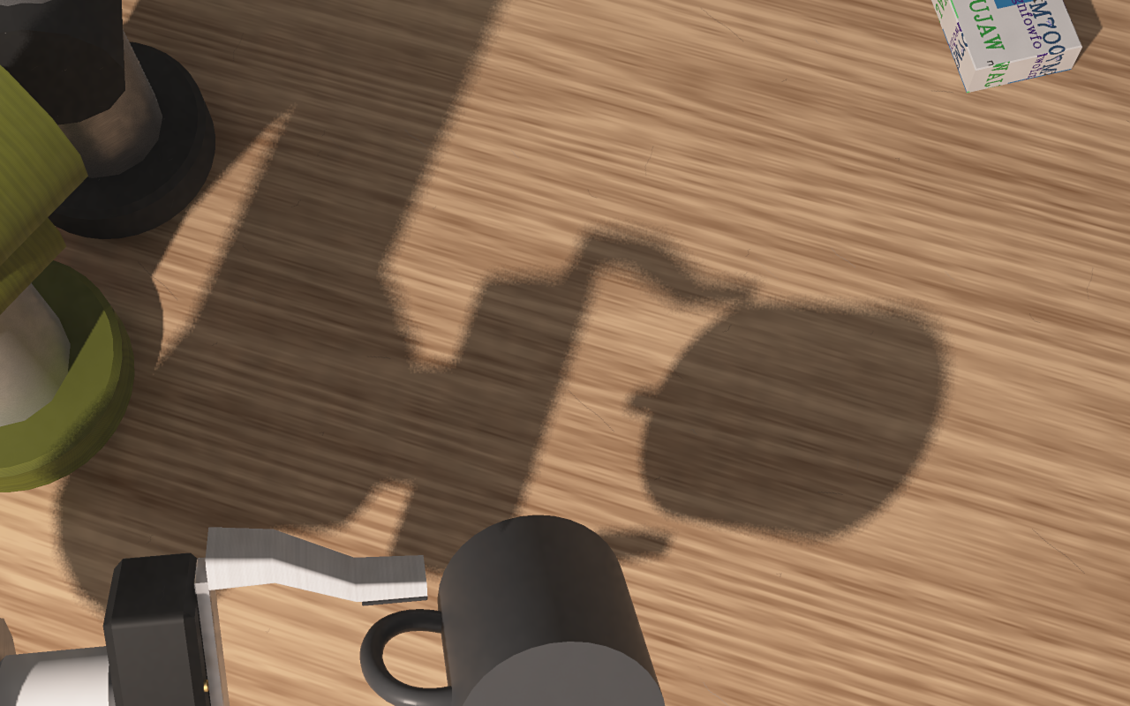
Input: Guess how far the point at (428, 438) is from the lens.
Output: 96.2 cm
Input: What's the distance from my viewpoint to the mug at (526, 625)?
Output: 67.4 cm
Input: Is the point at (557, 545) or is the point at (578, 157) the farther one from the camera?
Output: The point at (578, 157)
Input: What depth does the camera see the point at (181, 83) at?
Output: 101.2 cm
